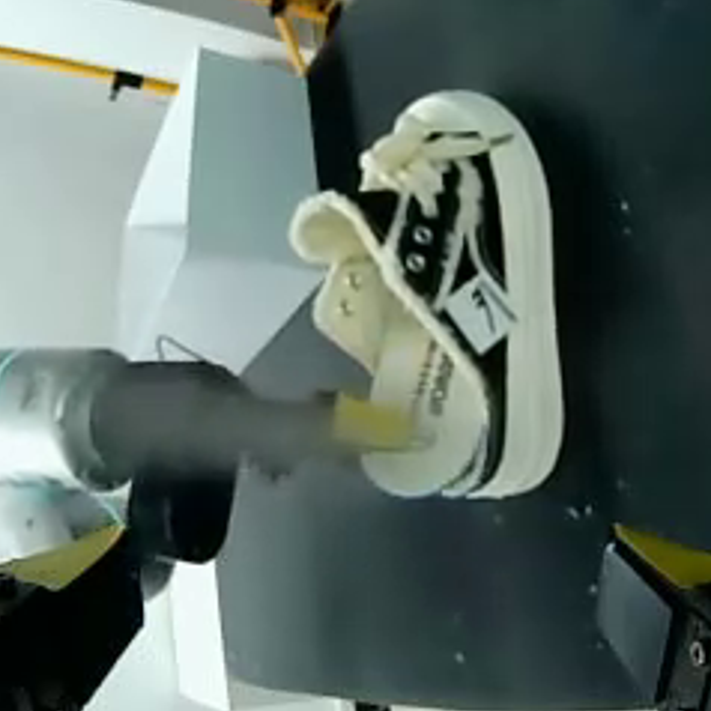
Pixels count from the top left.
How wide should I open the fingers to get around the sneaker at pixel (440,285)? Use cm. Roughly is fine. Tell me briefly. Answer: The real width of the sneaker at pixel (440,285) is roughly 14 cm.
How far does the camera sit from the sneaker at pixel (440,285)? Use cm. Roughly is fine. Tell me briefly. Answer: The distance from the camera to the sneaker at pixel (440,285) is 32 cm.
